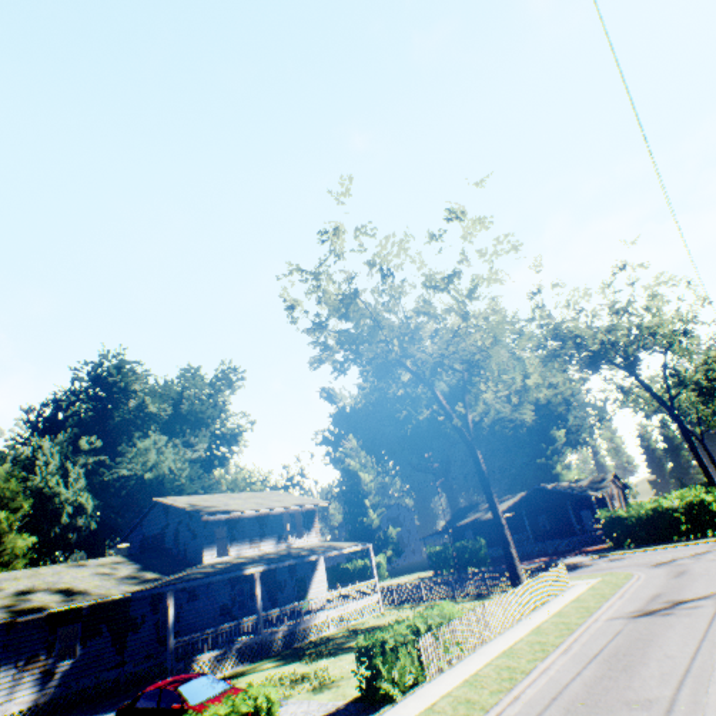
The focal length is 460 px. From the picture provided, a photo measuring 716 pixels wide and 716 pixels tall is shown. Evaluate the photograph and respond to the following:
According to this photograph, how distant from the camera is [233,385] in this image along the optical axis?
5477 centimetres

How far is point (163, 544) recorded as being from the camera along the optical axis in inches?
1279

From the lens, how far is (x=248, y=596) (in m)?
30.3

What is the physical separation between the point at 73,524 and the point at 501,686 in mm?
40497

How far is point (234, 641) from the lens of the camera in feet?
83.3

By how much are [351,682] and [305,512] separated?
20.2 metres

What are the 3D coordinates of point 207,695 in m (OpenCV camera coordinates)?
(-4.56, 10.28, 14.14)

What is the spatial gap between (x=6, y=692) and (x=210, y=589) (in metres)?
10.2

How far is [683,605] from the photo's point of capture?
17.2m

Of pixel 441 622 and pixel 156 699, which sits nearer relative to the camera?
pixel 156 699

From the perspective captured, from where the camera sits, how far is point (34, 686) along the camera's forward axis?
2115cm

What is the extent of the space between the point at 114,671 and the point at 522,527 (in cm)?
4517

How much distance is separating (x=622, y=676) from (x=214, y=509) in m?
24.7

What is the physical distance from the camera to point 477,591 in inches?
1216

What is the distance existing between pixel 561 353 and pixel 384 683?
47087 mm

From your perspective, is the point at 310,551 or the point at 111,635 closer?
the point at 111,635

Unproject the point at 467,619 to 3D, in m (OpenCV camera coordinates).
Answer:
(4.18, 10.02, 17.44)

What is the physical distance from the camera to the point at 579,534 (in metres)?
49.2

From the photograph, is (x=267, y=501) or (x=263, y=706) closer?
(x=263, y=706)

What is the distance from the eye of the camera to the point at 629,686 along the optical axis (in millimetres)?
11183

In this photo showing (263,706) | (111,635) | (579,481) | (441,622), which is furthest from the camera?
(579,481)

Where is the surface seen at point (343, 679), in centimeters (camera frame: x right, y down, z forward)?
(-54, 1204, 1722)

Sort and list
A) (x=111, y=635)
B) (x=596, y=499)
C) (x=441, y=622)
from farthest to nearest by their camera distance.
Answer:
(x=596, y=499) → (x=111, y=635) → (x=441, y=622)
